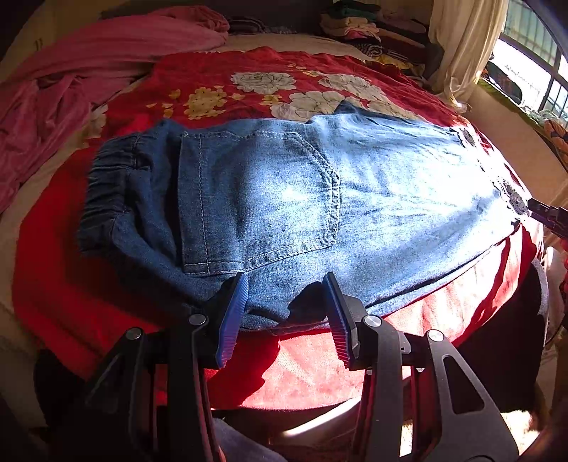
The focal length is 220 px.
**Question:** Which of the spot at pixel (225,192) and the spot at pixel (263,127) is the camera farther from? Reply in plain English.
**Answer:** That's the spot at pixel (263,127).

**Question:** Compare the depth of the spot at pixel (393,217) and the spot at pixel (450,164). Which is farther? Reply in plain English.
**Answer:** Probably the spot at pixel (450,164).

**Question:** How far does the spot at pixel (313,365) sit from the spot at pixel (393,217) (m)? A rough figure will do. Reply in plain English.
**Answer:** Around 0.12 meters.

**Question:** I'd like to know which is nearer the camera: the spot at pixel (459,247) or the spot at pixel (313,365). Reply in plain English.
**Answer:** The spot at pixel (313,365), it seems.

**Question:** depth from camera for the spot at pixel (325,380)
[m] A rough figure will do. Reply in plain English.
**Answer:** I'd estimate 0.11 meters.

